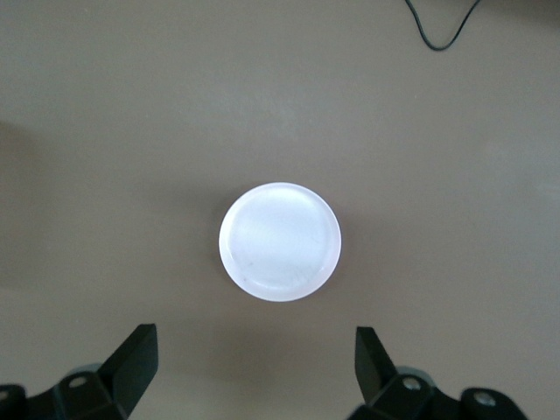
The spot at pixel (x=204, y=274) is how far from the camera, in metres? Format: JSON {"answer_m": 0.538}
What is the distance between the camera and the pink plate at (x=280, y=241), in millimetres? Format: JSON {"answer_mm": 527}
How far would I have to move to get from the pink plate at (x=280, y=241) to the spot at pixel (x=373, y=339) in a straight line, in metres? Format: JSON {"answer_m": 0.396}
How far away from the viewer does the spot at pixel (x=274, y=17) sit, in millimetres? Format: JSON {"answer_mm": 484}
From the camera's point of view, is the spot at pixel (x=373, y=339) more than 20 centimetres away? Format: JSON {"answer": false}
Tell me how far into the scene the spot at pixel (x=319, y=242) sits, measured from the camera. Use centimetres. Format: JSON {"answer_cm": 52.8}
